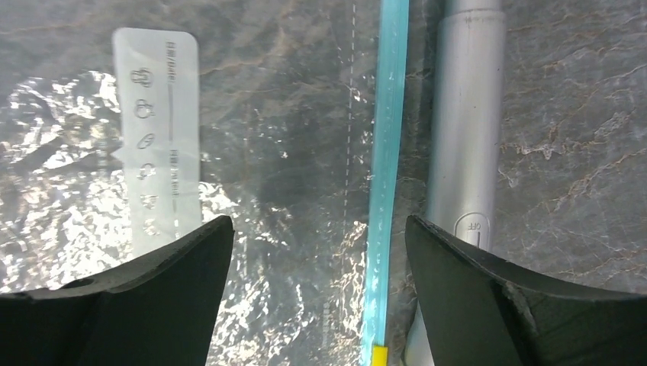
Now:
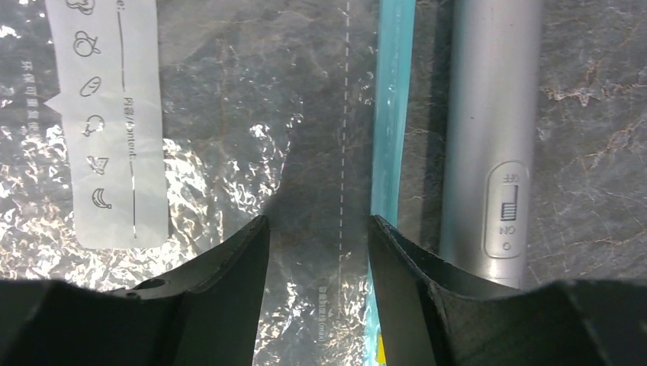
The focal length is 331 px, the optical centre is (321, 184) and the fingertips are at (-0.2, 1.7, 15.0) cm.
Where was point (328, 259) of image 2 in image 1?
[329, 281]
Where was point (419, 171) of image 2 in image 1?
[405, 211]
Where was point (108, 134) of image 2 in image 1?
[158, 178]
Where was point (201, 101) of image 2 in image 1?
[228, 153]
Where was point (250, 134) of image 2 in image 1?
[267, 179]
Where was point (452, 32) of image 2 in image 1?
[432, 104]
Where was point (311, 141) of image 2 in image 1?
[317, 186]
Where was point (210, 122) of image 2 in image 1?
[235, 169]
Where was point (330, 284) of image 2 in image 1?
[332, 302]
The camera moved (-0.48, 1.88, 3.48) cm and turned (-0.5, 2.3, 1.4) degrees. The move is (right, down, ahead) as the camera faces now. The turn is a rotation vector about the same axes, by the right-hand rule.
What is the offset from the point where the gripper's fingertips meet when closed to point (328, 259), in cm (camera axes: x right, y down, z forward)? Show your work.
Match in image 1: (329, 281)
Lens distortion: small
With the camera's turn undone = (329, 281) rotated by (0.5, -2.3, -1.4) degrees = (318, 278)
Shift in y = 278 − 259 = 19 px
Pixels from centre = 278 − 184 = 94 px
Depth = (focal length × move down − pixels from centre × move ahead) ÷ shift = (331 × 1.88 − 94 × 3.48) ÷ 19 = (622.28 − 327.12) ÷ 19 = 295.16 ÷ 19 = 15.5 cm
Right of the camera = (x − centre x) × depth ÷ focal length = (328 − 321) × 15.5 ÷ 331 = 0.3 cm
Down from the camera = (y − centre y) × depth ÷ focal length = (259 − 184) × 15.5 ÷ 331 = 3.5 cm
From the fingertips = (right, down, depth) − fingertips = (0.3, 3.5, 15.5) − (-0.2, 1.7, 15.0) = (0.5, 1.8, 0.5) cm
Would closing now pinch that exact spot? maybe
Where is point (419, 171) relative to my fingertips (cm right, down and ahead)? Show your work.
Match in image 1: (405, 211)
Lens distortion: small
With the camera's turn undone = (405, 211) rotated by (0.5, -2.3, -1.4) degrees = (392, 206)
Shift in y = 206 − 171 = 35 px
Pixels from centre = 206 − 184 = 22 px
Depth = (focal length × move down − pixels from centre × move ahead) ÷ shift = (331 × 1.88 − 22 × 3.48) ÷ 35 = (622.28 − 76.56) ÷ 35 = 545.72 ÷ 35 = 15.6 cm
Right of the camera = (x − centre x) × depth ÷ focal length = (419 − 321) × 15.6 ÷ 331 = 4.6 cm
Down from the camera = (y − centre y) × depth ÷ focal length = (171 − 184) × 15.6 ÷ 331 = -0.6 cm
From the fingertips = (right, down, depth) − fingertips = (4.6, -0.6, 15.6) − (-0.2, 1.7, 15.0) = (4.8, -2.3, 0.6) cm
Would closing now pinch that exact spot? no
